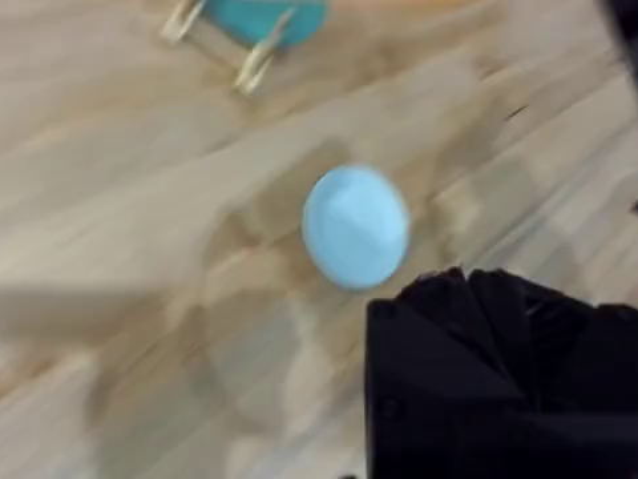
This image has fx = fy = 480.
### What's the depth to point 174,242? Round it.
38 centimeters

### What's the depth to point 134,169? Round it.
38 centimeters

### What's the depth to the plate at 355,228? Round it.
46 centimeters

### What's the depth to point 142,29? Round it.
40 centimeters

